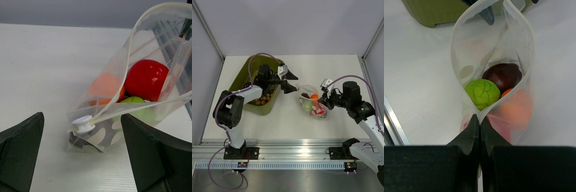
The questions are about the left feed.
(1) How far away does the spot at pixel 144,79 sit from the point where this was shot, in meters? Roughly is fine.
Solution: 0.26 metres
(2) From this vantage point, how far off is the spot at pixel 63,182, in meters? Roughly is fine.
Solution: 0.28 metres
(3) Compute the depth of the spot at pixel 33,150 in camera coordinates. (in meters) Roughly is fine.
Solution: 0.12 metres
